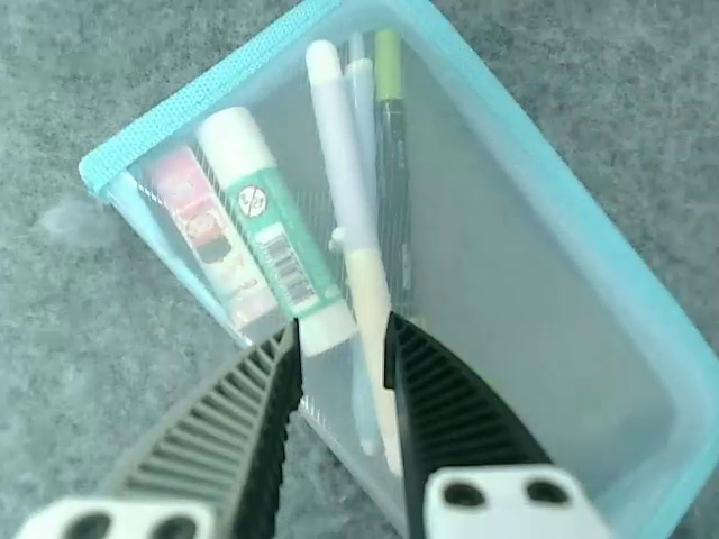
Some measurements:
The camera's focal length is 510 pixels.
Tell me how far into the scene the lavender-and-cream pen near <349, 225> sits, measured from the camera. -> 16.7 cm
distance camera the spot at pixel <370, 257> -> 16.5 cm
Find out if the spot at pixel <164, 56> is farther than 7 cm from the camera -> yes
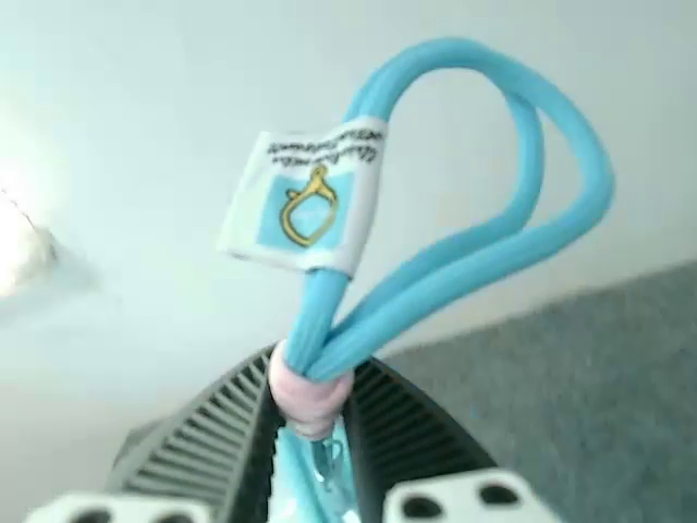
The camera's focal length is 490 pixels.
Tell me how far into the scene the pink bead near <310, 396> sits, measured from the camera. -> 10.4 cm
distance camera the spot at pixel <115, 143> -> 40.2 cm
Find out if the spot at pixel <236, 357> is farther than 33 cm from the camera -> yes
